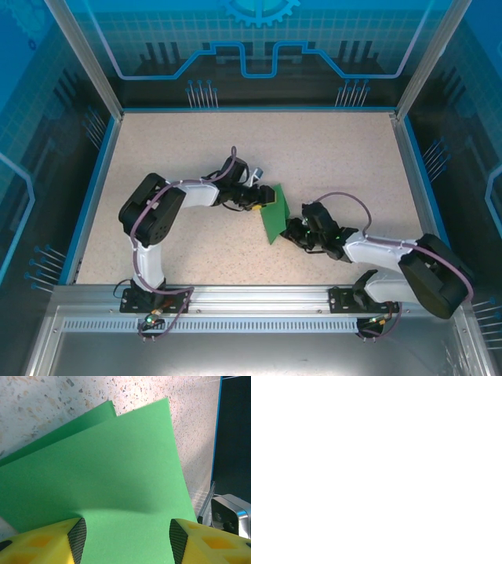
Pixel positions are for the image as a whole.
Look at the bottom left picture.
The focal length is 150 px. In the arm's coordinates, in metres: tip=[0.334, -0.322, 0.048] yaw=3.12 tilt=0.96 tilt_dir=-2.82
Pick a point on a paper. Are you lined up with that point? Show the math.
Paper: pixel (110, 466)
Where the gripper would land if it went straight down: (106, 516)
Error right in the image: about 0.002 m
Error up in the image: about 0.035 m
Image right, in the arm's axes = (cos(yaw), sin(yaw)) = (cos(3.12), sin(3.12)) = (-1.000, 0.022)
Image up, in the arm's axes = (-sin(yaw), cos(yaw)) = (-0.022, -1.000)
Move = error right * image right + error up * image up = 0.002 * (-1.000, 0.022) + 0.035 * (-0.022, -1.000) = (-0.003, -0.035) m
New position = tip + move = (0.334, -0.322) + (-0.003, -0.035) = (0.331, -0.357) m
Distance to move = sqrt((-0.003)^2 + (-0.035)^2) = 0.035 m
Lined up (within 0.02 m)? 0.035 >= 0.02, so no
